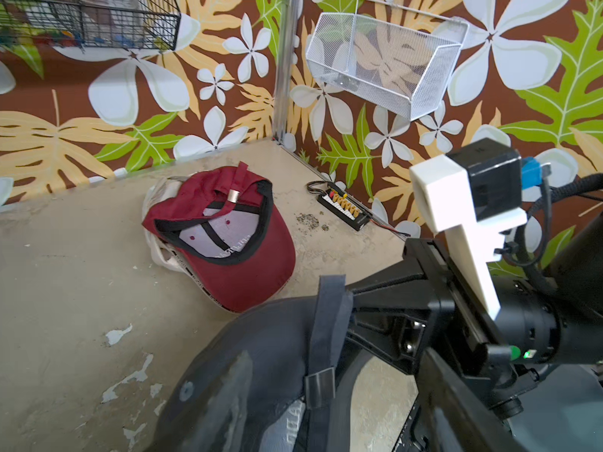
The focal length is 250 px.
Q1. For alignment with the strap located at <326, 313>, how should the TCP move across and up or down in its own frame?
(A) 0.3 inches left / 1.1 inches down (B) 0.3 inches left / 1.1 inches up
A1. A

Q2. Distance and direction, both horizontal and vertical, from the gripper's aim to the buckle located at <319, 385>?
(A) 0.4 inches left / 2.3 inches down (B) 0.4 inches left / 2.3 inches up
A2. A

